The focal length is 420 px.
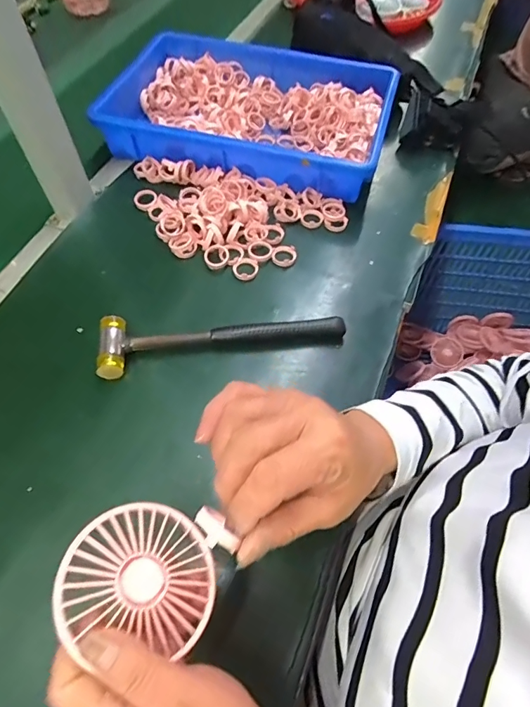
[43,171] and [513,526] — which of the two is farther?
[43,171]

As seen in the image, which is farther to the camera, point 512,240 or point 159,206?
point 512,240

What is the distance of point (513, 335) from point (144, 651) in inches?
50.10

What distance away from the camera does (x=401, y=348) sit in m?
1.241

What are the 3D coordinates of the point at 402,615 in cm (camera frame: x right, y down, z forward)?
(7.9, 15.0, 24.3)

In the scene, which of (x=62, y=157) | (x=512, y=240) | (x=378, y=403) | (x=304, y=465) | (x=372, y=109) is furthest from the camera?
(x=512, y=240)

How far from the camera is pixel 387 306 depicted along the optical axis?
1.513 ft

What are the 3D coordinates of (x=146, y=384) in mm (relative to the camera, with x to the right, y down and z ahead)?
(-115, 30, 411)

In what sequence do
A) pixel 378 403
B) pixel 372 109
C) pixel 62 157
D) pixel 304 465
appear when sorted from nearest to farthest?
pixel 304 465
pixel 378 403
pixel 62 157
pixel 372 109

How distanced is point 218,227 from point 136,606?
0.375 metres

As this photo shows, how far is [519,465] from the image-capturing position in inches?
9.74

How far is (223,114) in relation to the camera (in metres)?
0.563

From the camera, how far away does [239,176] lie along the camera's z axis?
20.54 inches

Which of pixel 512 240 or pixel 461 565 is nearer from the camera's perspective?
pixel 461 565

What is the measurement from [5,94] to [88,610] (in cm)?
45.0

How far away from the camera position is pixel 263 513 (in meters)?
0.207

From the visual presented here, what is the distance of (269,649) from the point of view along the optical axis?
31.4cm

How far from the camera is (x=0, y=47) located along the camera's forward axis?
1.234ft

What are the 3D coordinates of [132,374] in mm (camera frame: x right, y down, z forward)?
(-129, 21, 413)

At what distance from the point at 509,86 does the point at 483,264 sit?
729 mm

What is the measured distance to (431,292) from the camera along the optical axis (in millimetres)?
1194

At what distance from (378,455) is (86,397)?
286 millimetres

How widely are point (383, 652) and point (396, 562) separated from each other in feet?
0.166
